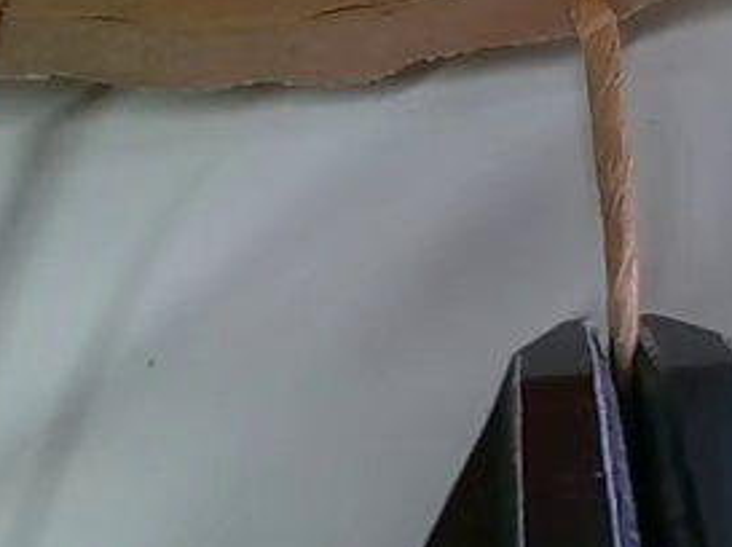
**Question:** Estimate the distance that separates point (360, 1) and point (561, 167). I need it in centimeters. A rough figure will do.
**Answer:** 3 cm

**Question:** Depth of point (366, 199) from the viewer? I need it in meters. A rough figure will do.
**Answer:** 0.12 m

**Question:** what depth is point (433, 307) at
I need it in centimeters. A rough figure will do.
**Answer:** 11 cm

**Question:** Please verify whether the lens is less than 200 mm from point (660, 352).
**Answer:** yes

